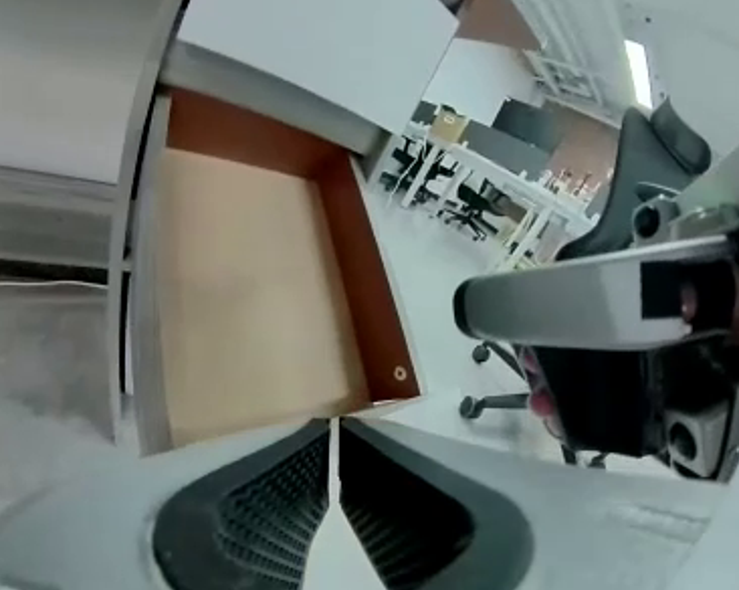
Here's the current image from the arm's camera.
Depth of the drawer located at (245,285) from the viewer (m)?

0.221

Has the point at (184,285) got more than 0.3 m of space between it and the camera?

no

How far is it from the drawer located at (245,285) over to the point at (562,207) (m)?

2.209

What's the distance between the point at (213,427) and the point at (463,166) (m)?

3.027

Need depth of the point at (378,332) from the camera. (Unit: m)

0.254

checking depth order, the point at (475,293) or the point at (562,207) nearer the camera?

point at (475,293)

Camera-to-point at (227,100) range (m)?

0.187

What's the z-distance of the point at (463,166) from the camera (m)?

2.713

